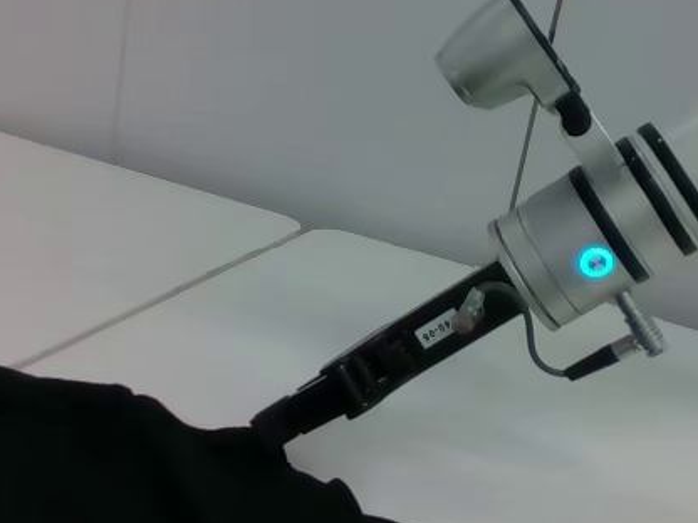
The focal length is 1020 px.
**which one closer to camera, the spot at (344, 329) or the spot at (549, 294)? Tell me briefly.**
It looks like the spot at (549, 294) is nearer.

**which one closer to camera, the spot at (440, 243) or the spot at (29, 321)? Tell me briefly.**
It looks like the spot at (29, 321) is nearer.

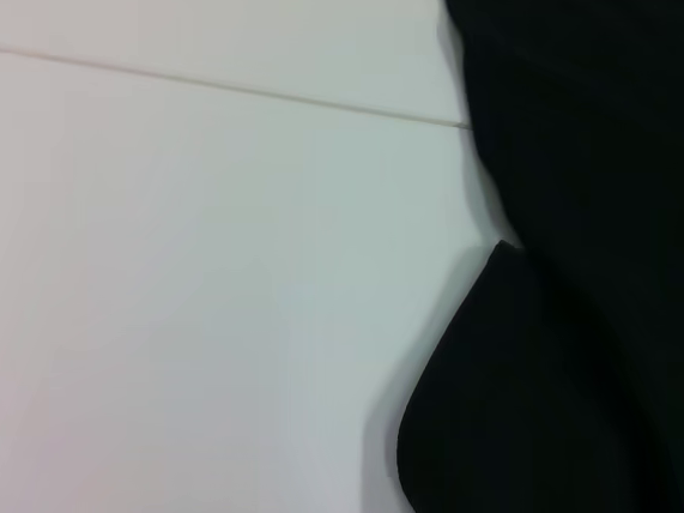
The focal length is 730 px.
**which one closer to camera, the spot at (682, 77) or the spot at (232, 291)? Tell me briefly.**
It looks like the spot at (232, 291) is nearer.

